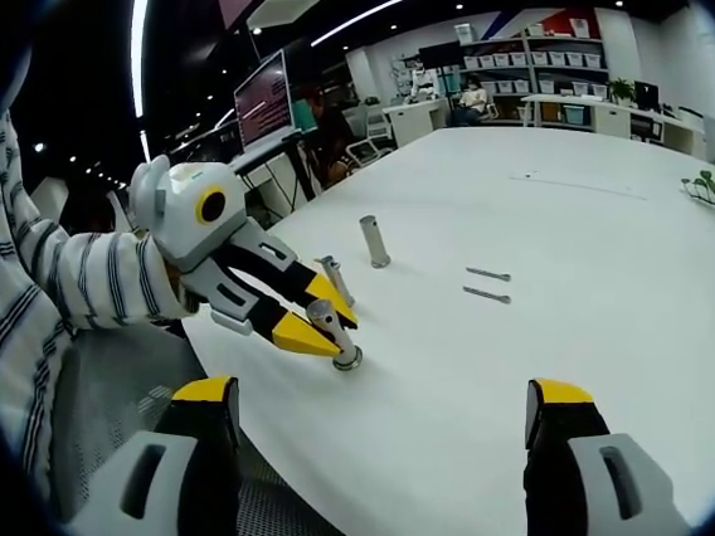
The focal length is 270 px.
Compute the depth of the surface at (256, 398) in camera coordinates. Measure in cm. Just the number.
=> 22.7
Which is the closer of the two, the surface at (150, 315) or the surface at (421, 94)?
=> surface at (150, 315)
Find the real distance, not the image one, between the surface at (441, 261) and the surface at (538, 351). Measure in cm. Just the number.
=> 16.4
